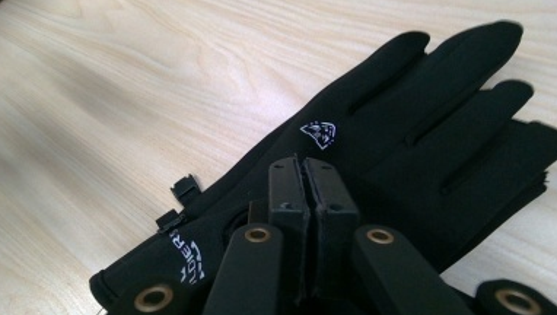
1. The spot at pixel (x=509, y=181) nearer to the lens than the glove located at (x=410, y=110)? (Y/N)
Y
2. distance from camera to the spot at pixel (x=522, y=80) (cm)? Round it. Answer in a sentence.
From where the picture was taken, the spot at pixel (x=522, y=80) is about 17 cm away.
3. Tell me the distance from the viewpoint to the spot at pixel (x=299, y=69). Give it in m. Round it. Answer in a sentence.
The spot at pixel (x=299, y=69) sits 0.19 m from the camera.
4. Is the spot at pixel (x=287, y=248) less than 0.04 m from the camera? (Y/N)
N
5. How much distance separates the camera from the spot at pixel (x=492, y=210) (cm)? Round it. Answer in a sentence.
The camera is separated from the spot at pixel (x=492, y=210) by 12 cm.
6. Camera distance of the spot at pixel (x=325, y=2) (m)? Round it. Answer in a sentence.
Looking through the camera, the spot at pixel (x=325, y=2) is about 0.21 m away.
